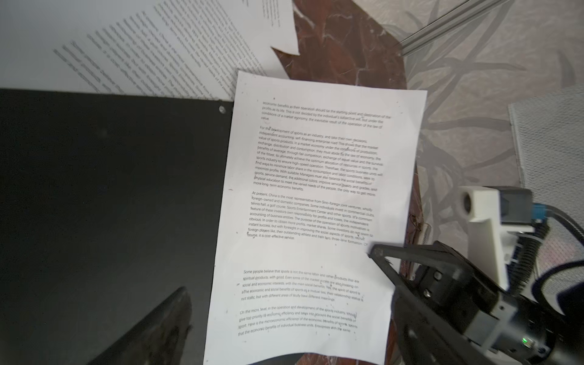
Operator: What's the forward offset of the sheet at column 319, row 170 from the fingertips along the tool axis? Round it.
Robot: 16 cm or so.
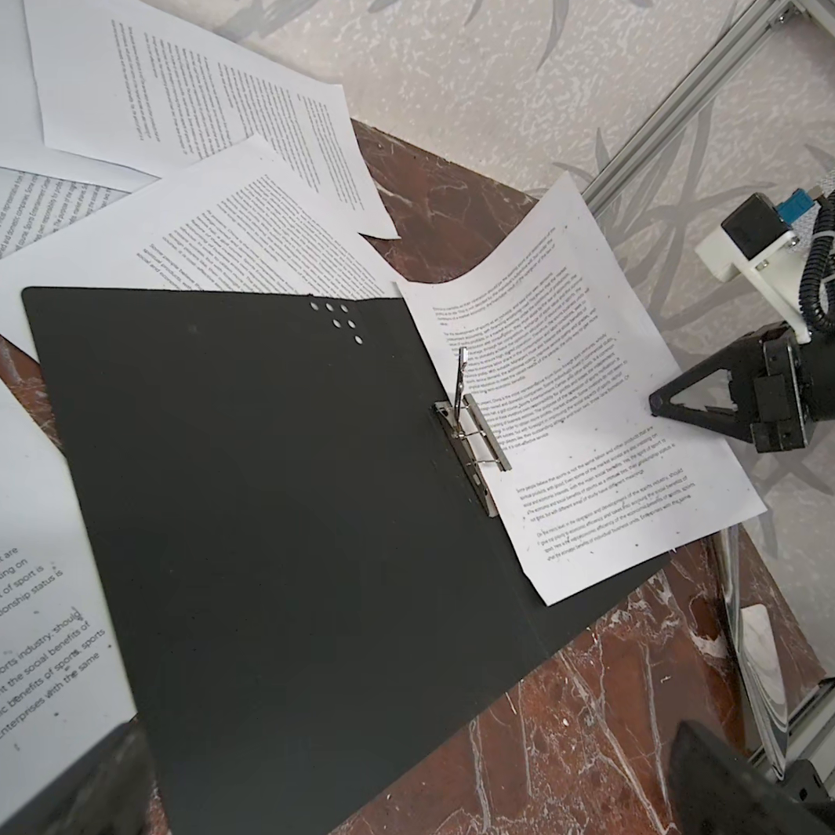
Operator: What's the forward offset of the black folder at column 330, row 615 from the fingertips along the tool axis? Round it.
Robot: 17 cm or so.
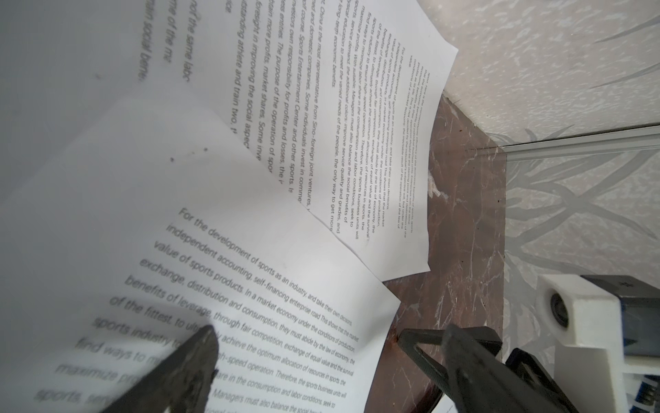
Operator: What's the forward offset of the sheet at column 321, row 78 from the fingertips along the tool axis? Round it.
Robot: 9 cm or so.
